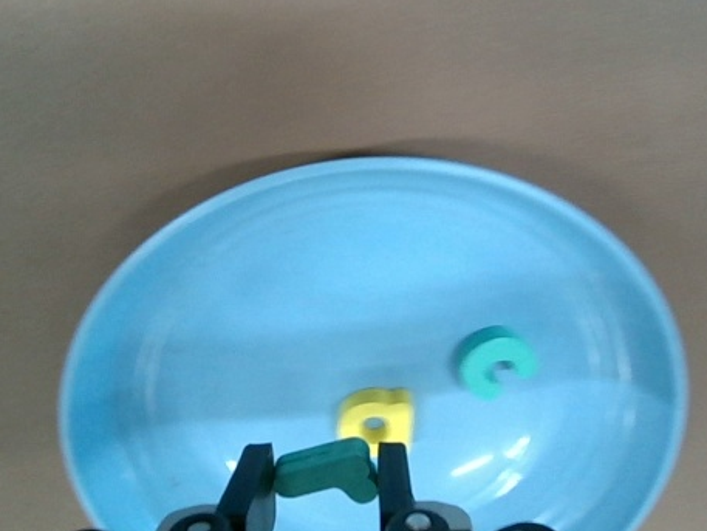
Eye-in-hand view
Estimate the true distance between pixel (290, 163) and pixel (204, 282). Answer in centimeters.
Straight line: 4.5 cm.
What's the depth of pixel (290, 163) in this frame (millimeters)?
176 mm from the camera.
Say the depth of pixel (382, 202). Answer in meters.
I'd say 0.174 m.
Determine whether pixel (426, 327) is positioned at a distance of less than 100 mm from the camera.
nope
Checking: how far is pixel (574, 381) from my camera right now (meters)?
That's 0.206 m.
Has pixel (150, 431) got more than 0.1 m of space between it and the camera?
yep
